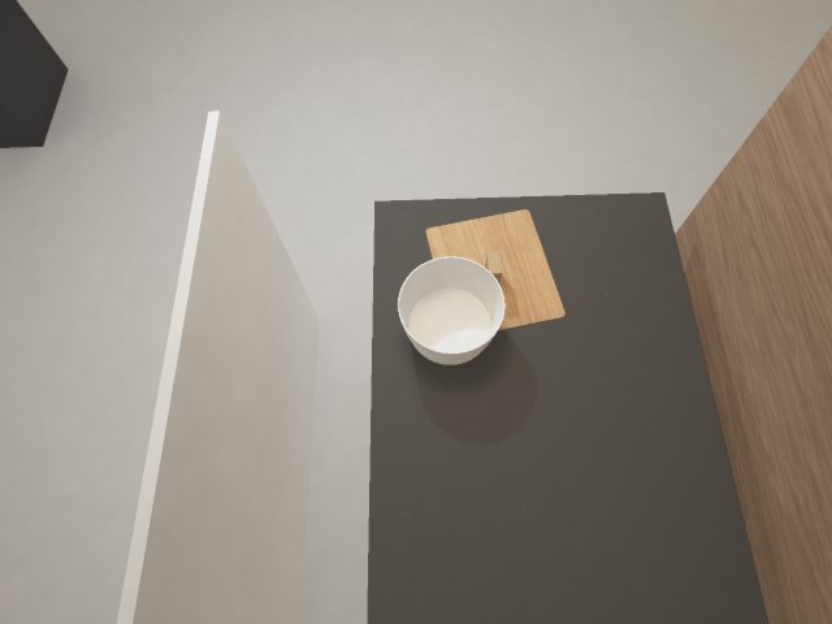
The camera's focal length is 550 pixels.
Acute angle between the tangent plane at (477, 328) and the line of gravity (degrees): 90 deg
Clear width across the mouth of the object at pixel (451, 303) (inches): 7.7 inches
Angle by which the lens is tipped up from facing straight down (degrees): 24 deg
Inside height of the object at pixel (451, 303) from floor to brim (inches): 4.1 inches
